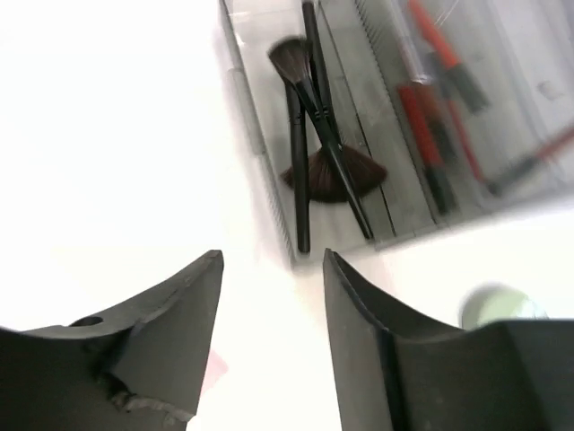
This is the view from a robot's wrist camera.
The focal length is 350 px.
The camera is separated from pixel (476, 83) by 32.8 cm.
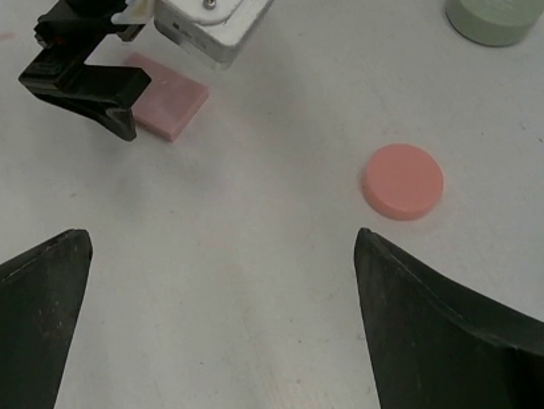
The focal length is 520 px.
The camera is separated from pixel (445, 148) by 40.3 cm.
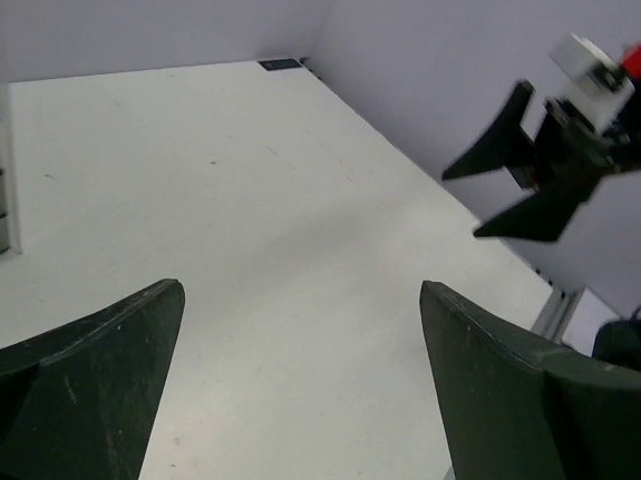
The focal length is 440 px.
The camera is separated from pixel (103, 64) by 62.9 cm.
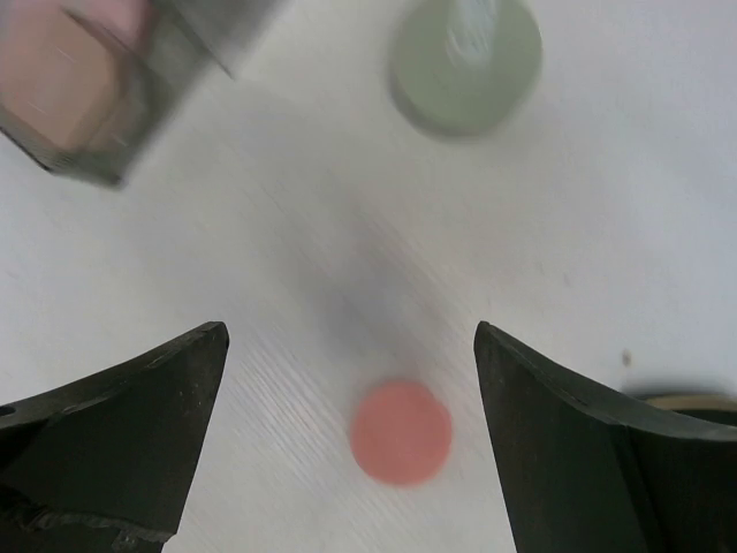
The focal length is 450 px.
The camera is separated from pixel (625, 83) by 23.2 cm.
